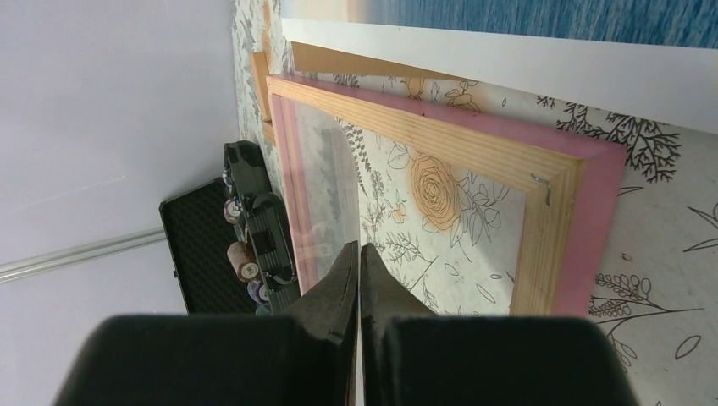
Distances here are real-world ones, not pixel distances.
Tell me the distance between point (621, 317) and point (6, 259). 107 centimeters.
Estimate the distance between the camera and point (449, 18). 14 centimeters.
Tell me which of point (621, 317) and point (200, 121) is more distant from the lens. Point (200, 121).
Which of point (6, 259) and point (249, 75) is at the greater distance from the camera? Point (6, 259).
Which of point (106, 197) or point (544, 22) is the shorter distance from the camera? Point (544, 22).
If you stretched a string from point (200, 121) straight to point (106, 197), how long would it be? 27 centimeters.
